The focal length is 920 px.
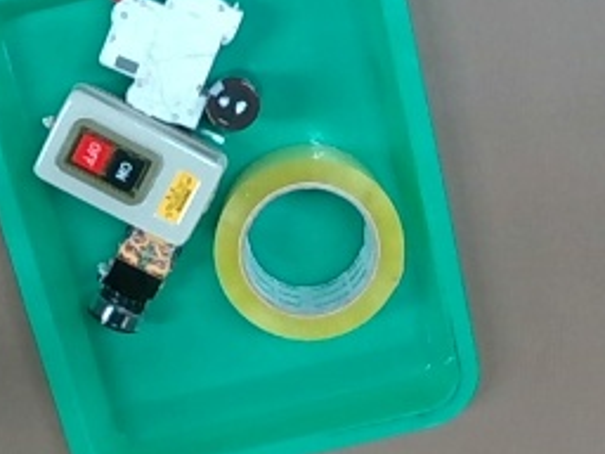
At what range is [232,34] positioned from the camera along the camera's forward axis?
0.52 meters

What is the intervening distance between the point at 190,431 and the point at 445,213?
22.3 centimetres

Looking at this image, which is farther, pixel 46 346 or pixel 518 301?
pixel 518 301

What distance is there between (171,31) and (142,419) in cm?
26.2

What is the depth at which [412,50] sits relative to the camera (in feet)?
1.75

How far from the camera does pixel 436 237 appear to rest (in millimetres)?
563

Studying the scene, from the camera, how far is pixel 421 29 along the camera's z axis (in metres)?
0.56

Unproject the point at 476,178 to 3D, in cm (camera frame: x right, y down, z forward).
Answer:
(11.0, -3.1, 58.4)

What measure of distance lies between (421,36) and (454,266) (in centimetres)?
14.2

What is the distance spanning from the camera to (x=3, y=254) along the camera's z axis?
58.1cm

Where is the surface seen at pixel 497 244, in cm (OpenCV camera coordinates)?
(12.5, 1.1, 59.6)

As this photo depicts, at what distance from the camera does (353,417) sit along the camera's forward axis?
1.973 feet

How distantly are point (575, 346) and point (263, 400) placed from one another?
0.21 metres

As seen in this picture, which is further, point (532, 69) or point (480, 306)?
point (480, 306)

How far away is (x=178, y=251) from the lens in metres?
0.57

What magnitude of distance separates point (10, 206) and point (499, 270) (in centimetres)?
31.0

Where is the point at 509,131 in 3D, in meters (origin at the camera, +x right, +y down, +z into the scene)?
(0.129, -0.061, 0.577)

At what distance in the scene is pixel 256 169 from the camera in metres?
0.54

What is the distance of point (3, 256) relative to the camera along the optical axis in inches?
22.88

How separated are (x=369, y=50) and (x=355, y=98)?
30 mm

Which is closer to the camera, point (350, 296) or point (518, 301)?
point (350, 296)
